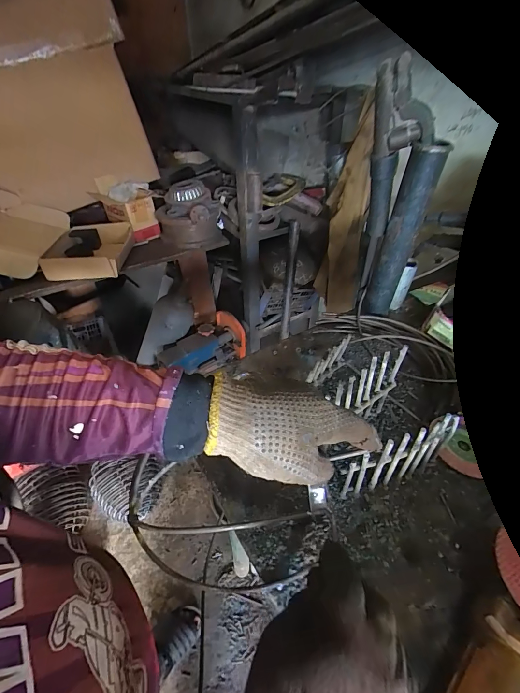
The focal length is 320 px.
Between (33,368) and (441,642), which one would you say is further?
(441,642)

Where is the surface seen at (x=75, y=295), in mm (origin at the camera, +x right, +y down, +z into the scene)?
(-1156, -322, 2024)

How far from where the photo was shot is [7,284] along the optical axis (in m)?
0.96

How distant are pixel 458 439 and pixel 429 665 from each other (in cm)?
25.2

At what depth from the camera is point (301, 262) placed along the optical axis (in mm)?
1514

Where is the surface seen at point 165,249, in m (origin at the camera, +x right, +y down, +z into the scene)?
(-0.347, -0.356, 1.182)

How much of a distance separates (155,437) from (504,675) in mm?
303

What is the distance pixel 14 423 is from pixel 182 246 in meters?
1.02

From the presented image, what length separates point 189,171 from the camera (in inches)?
65.46

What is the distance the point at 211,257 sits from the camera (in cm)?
159.0

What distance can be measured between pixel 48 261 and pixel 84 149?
552mm

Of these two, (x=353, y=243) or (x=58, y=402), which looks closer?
(x=58, y=402)

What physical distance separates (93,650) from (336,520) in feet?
0.82

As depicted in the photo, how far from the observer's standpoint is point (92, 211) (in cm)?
129.3

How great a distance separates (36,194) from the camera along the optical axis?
1.23 meters

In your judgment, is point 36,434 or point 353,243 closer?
point 36,434

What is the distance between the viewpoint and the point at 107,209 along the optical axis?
122.3cm

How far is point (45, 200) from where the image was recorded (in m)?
1.24

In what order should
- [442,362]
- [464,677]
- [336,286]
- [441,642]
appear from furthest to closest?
[336,286]
[442,362]
[441,642]
[464,677]

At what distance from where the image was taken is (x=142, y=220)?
3.846ft

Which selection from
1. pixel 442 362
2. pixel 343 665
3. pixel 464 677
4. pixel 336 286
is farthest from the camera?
pixel 336 286

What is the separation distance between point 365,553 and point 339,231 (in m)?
1.03

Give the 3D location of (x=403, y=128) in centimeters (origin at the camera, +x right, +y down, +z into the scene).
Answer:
(20.5, -31.0, 46.0)
